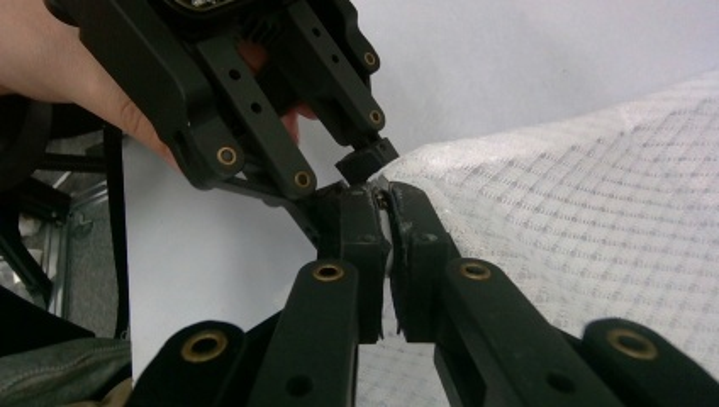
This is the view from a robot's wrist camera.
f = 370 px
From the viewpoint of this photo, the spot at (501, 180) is 16 centimeters away.
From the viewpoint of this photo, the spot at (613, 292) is 13 centimeters away.
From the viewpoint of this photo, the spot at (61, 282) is 106 centimeters away.
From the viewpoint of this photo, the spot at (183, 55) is 9 centimeters away.
